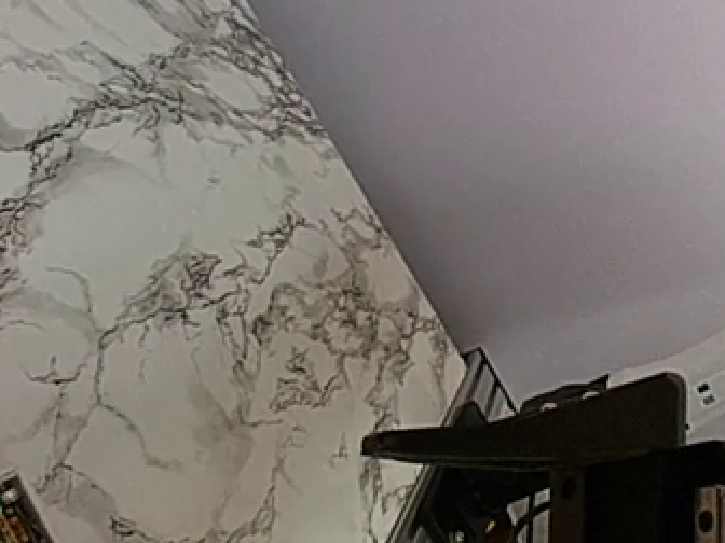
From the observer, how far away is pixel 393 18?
2.372 feet

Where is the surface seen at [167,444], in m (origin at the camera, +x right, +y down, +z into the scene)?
(-0.093, 0.084, 0.335)

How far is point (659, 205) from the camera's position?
69.5cm

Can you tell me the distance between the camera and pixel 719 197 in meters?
0.675

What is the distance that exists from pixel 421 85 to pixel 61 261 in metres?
0.489

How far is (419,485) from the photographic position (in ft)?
1.729

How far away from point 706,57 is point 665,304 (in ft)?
0.841

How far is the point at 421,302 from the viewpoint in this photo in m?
0.714

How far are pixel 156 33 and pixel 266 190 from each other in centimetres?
14.7

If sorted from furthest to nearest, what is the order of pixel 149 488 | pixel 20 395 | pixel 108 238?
pixel 108 238 > pixel 149 488 > pixel 20 395

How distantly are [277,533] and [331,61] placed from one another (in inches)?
20.74

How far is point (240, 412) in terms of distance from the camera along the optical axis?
0.395 m

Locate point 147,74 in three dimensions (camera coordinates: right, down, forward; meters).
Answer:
(-0.150, -0.136, 0.479)

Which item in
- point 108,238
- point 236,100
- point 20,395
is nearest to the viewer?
point 20,395

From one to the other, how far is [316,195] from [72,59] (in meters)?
0.265

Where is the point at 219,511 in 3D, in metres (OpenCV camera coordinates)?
(-0.069, 0.118, 0.341)

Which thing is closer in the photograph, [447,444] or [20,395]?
[447,444]

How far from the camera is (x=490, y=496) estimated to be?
55.9cm

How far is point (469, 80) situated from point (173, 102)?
340mm

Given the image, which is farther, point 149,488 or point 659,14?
point 659,14

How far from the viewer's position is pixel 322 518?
16.11 inches

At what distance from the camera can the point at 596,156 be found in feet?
2.300
